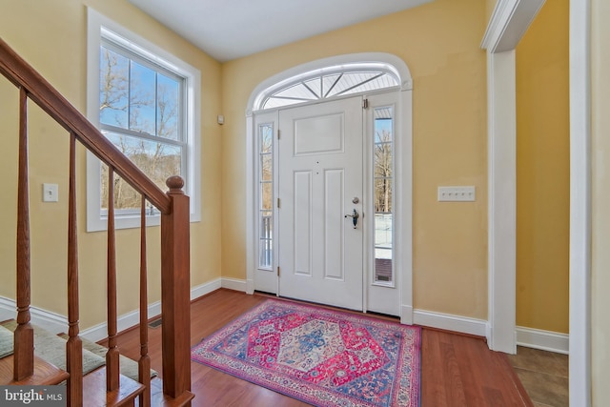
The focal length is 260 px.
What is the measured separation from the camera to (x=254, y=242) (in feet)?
9.80

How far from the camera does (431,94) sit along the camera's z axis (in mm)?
2186

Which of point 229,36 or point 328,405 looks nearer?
point 328,405

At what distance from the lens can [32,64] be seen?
165cm

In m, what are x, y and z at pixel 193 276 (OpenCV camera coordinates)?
(-1.19, 0.78, 2.79)

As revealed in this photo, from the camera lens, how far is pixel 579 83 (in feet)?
2.86

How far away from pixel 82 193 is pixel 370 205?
7.59ft

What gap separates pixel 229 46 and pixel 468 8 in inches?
88.5

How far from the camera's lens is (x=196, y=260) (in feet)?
9.37

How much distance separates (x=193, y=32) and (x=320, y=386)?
126 inches

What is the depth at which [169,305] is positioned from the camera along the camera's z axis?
108cm

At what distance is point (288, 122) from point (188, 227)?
6.39 ft

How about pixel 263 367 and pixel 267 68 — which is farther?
pixel 267 68

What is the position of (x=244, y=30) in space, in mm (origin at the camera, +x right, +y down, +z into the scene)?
(-594, -1693, 2566)

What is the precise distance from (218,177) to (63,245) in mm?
1608

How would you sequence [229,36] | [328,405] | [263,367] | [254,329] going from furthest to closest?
[229,36] → [254,329] → [263,367] → [328,405]

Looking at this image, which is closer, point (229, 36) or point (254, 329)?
point (254, 329)

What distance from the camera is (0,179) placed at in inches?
61.2

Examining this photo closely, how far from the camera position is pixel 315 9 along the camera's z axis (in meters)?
2.28

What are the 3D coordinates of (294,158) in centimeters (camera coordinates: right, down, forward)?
(-11, -47, 277)

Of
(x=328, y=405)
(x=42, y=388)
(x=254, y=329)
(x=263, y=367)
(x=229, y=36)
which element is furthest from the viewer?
(x=229, y=36)

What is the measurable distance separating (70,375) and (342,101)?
2552 mm

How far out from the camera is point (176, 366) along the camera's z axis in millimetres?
1084
